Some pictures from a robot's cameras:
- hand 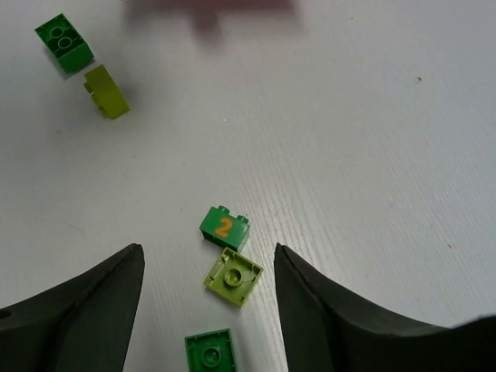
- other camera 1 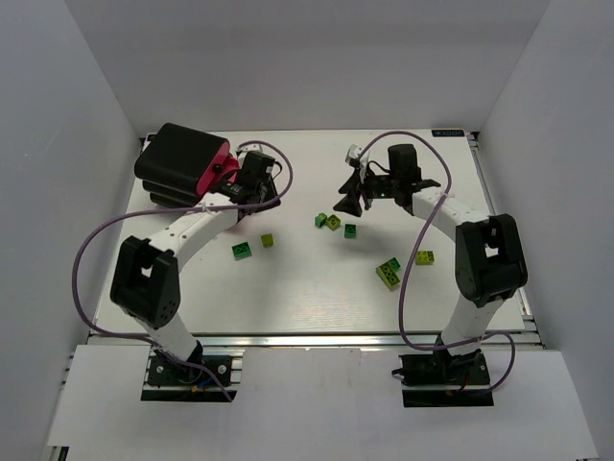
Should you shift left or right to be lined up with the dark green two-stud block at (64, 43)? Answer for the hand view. Left
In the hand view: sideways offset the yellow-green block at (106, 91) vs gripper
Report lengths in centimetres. 9.3 centimetres left
